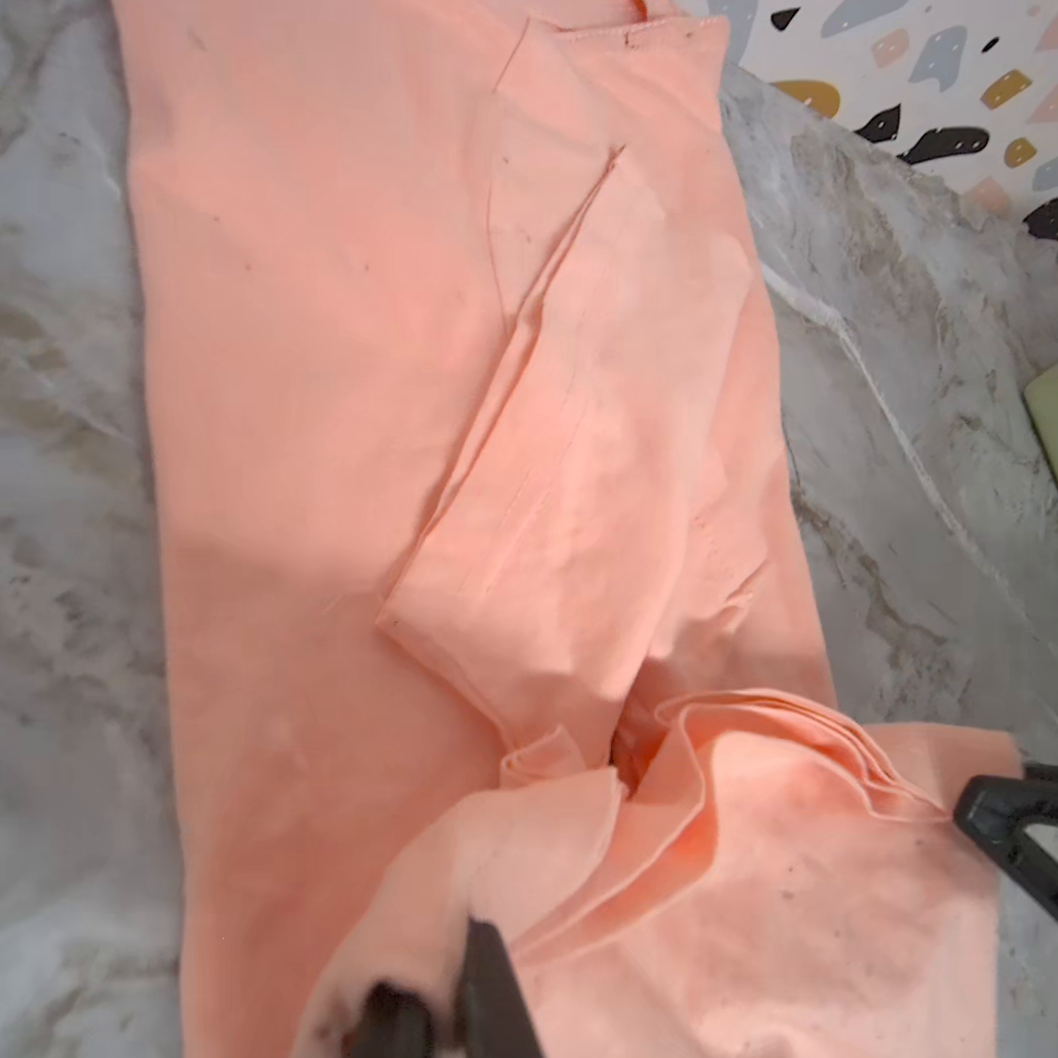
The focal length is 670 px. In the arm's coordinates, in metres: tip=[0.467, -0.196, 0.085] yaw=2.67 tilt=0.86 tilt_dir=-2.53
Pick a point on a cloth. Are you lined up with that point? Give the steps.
Cloth: pixel (508, 715)
Going straight down, the gripper lands at: (307, 903)
Error right in the picture ≈ 0.045 m
Error up in the picture ≈ 0.039 m
Picture right, in the arm's axes = (cos(yaw), sin(yaw)) = (cos(2.67), sin(2.67)) = (-0.891, 0.454)
Picture up, in the arm's axes = (-sin(yaw), cos(yaw)) = (-0.454, -0.891)
Move = error right × picture right + error up × picture up = 0.045 × (-0.891, 0.454) + 0.039 × (-0.454, -0.891) = (-0.058, -0.014) m
Target = tip + move = (0.467, -0.196) + (-0.058, -0.014) = (0.409, -0.210) m
Distance to move = √((-0.058)² + (-0.014)²) = 0.060 m
Lined up (within 0.02 m)? 0.060 ≥ 0.02, so no
